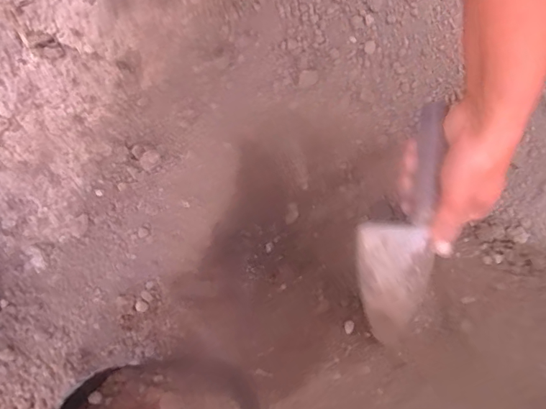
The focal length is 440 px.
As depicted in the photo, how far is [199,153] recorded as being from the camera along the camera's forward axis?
47.5 centimetres

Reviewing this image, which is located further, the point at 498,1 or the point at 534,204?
the point at 534,204

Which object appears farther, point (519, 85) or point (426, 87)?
point (426, 87)

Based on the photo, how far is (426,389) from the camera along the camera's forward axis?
16.67 inches

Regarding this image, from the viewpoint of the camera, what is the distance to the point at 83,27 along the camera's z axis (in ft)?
1.791

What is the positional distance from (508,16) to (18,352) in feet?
1.719

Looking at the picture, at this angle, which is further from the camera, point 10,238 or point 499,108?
point 10,238

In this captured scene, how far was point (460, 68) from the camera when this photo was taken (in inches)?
19.57

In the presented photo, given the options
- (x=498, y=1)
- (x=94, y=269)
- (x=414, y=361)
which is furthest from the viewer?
(x=94, y=269)

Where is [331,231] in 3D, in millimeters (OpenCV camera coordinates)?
(73, 32, 530)

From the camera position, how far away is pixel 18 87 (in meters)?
0.534

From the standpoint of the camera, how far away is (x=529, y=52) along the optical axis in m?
0.259

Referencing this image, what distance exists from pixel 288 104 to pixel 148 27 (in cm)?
20.2

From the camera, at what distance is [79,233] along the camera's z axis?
48.2 cm

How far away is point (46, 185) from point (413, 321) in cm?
41.8

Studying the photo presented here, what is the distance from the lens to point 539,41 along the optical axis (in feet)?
0.835

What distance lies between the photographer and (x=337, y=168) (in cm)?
51.8

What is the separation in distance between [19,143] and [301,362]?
39.8 cm

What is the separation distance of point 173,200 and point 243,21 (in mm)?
221

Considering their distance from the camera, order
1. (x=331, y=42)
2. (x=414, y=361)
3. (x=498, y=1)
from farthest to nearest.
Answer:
1. (x=331, y=42)
2. (x=414, y=361)
3. (x=498, y=1)

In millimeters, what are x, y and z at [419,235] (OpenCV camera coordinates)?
(140, 29, 408)

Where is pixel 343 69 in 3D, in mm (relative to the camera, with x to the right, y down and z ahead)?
(86, -164, 512)

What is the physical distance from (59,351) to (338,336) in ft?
0.896
